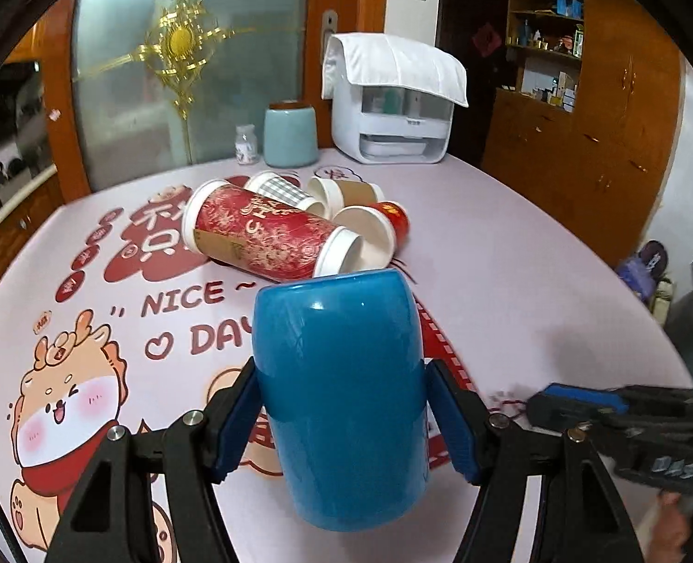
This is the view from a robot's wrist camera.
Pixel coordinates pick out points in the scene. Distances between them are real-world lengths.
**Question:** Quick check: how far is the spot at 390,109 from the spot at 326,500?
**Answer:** Looks like 64.1 cm.

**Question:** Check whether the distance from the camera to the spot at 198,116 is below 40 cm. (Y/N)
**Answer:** N

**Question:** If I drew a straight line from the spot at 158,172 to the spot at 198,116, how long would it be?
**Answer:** Around 18.2 cm, point to point.

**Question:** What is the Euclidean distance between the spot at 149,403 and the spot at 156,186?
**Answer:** The distance is about 50.7 cm.

